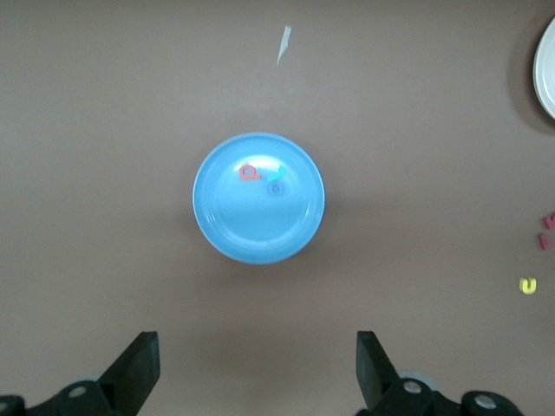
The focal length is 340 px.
> is there a blue plate here
yes
